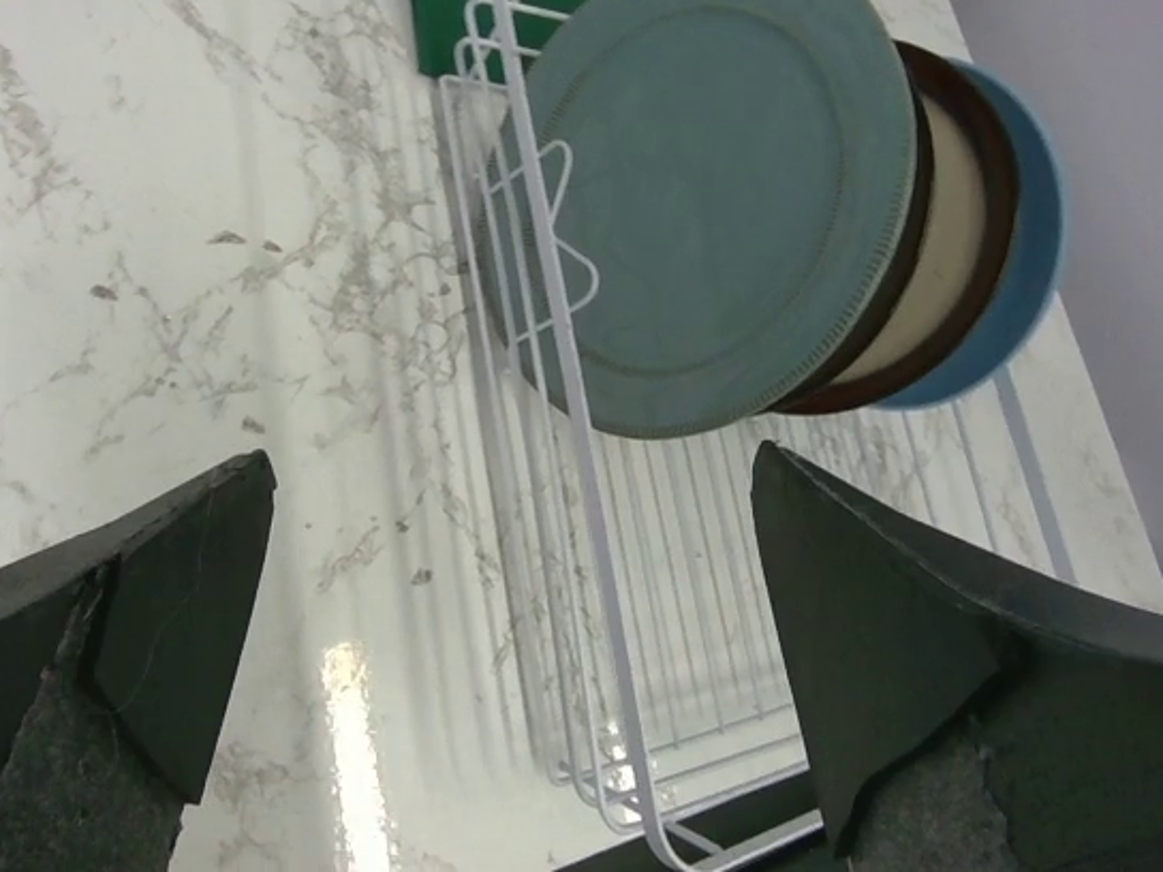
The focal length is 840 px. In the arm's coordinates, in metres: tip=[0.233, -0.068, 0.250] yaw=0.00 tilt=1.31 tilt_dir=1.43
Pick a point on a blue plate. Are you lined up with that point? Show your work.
Blue plate: pixel (1001, 332)
Where the gripper would land if lowered straight down: (237, 604)
Offset right in the image ≈ 0.324 m
Offset up in the image ≈ 0.132 m
Image right, in the arm's axes = (cos(yaw), sin(yaw)) = (cos(0.00), sin(0.00)) = (1.000, 0.000)
Image up, in the arm's axes = (-sin(yaw), cos(yaw)) = (0.000, 1.000)
Move = offset right * image right + offset up * image up = 0.324 * (1.000, 0.000) + 0.132 * (0.000, 1.000) = (0.324, 0.132) m
New position = tip + move = (0.233, -0.068) + (0.324, 0.132) = (0.557, 0.064) m
Length of the move = sqrt(0.324^2 + 0.132^2) = 0.350 m
Lined up (within 0.02 m)? 0.350 >= 0.02, so no
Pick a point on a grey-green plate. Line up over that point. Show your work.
Grey-green plate: pixel (725, 90)
Where the gripper would land if lowered straight down: (237, 604)
Offset right in the image ≈ 0.150 m
Offset up in the image ≈ 0.208 m
Image right, in the arm's axes = (cos(yaw), sin(yaw)) = (cos(0.00), sin(0.00)) = (1.000, 0.000)
Image up, in the arm's axes = (-sin(yaw), cos(yaw)) = (0.000, 1.000)
Move = offset right * image right + offset up * image up = 0.150 * (1.000, 0.000) + 0.208 * (0.000, 1.000) = (0.150, 0.208) m
New position = tip + move = (0.233, -0.068) + (0.150, 0.208) = (0.383, 0.140) m
Length of the move = sqrt(0.150^2 + 0.208^2) = 0.256 m
Lined up before moving (within 0.02 m)? 0.256 >= 0.02, so no
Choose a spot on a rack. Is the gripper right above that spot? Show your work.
Rack: pixel (659, 699)
Where the gripper would land if lowered straight down: (237, 604)
Offset right in the image ≈ 0.219 m
Offset up in the image ≈ -0.036 m
Image right, in the arm's axes = (cos(yaw), sin(yaw)) = (cos(0.00), sin(0.00)) = (1.000, 0.000)
Image up, in the arm's axes = (-sin(yaw), cos(yaw)) = (0.000, 1.000)
Move = offset right * image right + offset up * image up = 0.219 * (1.000, 0.000) + (-0.036) * (0.000, 1.000) = (0.219, -0.036) m
New position = tip + move = (0.233, -0.068) + (0.219, -0.036) = (0.452, -0.104) m
Length of the move = sqrt(0.219^2 + (-0.036)^2) = 0.222 m
Lined up (within 0.02 m)? 0.222 >= 0.02, so no
